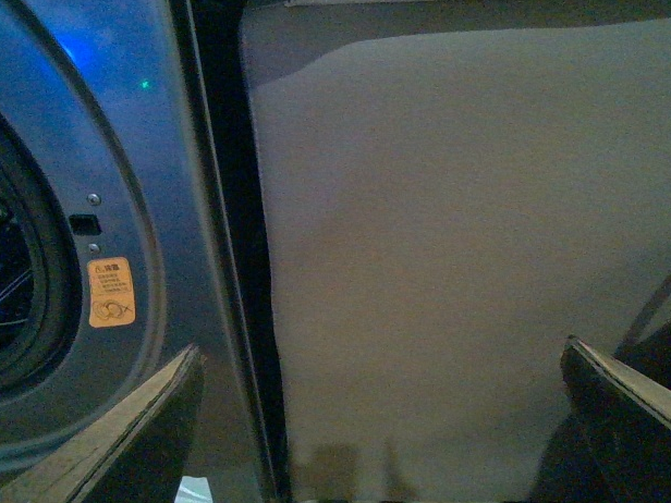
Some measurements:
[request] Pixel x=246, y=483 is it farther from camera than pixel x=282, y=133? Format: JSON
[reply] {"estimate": true}
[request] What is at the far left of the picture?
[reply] A round, front-loading machine door
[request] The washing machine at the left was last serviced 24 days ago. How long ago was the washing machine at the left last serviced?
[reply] 24 days ago
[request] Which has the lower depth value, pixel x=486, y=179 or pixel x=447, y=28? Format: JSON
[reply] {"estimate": "pixel x=447, y=28"}
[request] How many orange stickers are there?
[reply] One
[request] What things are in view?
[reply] Front-loading washing machine, orange sticker, plain panel, gripper fingers
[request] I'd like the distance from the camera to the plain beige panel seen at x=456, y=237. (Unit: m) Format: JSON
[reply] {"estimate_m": 0.317}
